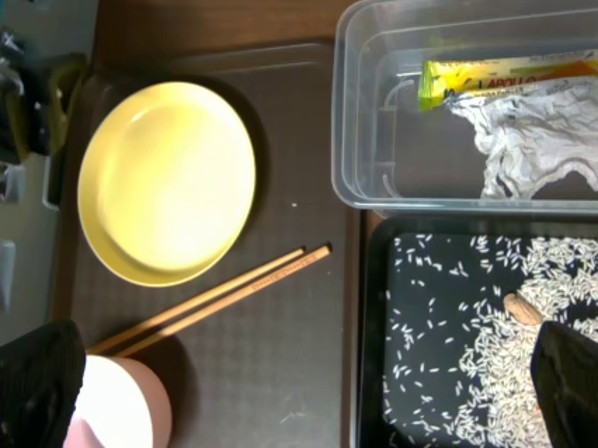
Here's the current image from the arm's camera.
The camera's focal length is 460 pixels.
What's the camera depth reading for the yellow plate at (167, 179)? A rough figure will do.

43cm

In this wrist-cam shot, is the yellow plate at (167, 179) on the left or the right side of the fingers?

left

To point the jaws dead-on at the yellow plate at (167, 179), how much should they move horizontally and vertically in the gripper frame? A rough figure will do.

13cm left, 9cm down

